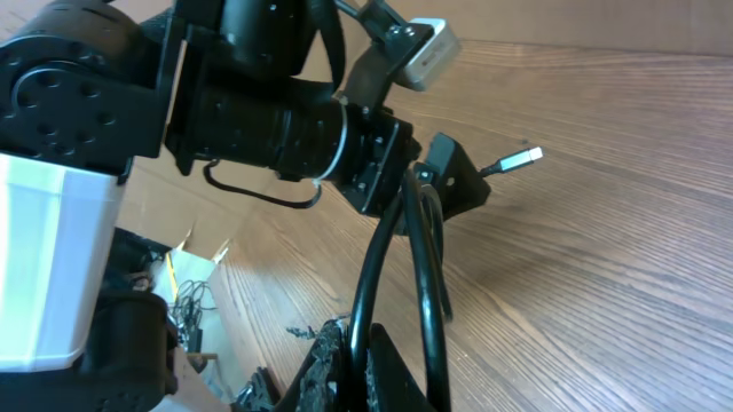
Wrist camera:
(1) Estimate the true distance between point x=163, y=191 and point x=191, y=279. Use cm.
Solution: 223.3 centimetres.
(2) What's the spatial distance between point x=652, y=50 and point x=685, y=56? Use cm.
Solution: 3.9 centimetres.
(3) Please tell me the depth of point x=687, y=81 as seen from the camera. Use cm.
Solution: 43.5 centimetres.
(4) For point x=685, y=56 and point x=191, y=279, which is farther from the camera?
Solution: Point x=191, y=279.
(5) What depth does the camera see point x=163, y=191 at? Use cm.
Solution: 88.4 centimetres.
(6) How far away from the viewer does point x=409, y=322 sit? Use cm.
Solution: 54.5 centimetres.
